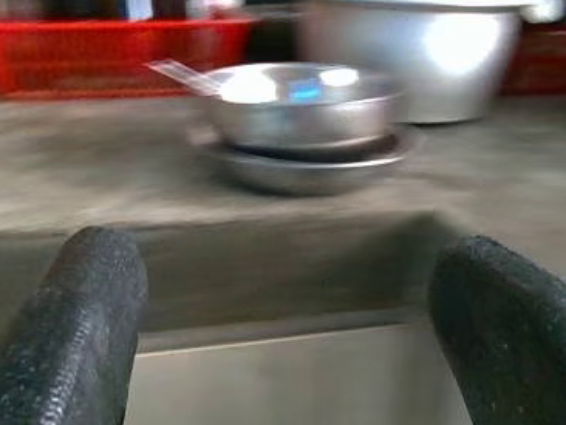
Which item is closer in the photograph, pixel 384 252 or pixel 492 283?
pixel 492 283

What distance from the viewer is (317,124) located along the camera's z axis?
0.400 meters

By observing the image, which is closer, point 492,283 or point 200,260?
point 492,283

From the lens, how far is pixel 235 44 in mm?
687

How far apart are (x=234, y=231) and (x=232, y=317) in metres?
0.064

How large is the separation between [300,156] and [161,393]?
0.187m

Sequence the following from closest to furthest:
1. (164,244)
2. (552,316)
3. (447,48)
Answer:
(552,316) < (164,244) < (447,48)

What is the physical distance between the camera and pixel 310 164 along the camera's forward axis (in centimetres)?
40.0

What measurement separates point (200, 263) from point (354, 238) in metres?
0.103

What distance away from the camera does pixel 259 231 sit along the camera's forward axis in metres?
0.398

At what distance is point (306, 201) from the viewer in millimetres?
423

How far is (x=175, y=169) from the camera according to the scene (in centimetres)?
47.1

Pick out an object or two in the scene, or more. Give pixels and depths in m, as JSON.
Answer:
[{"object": "bowls", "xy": [308, 119], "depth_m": 0.398}]

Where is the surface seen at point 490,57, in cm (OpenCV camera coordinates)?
(19.3, -14.5, 60.0)

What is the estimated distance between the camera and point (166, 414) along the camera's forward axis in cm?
43.8

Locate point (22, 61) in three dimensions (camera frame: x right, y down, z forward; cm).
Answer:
(-27.3, -15.9, 63.7)

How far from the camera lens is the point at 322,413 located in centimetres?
47.5
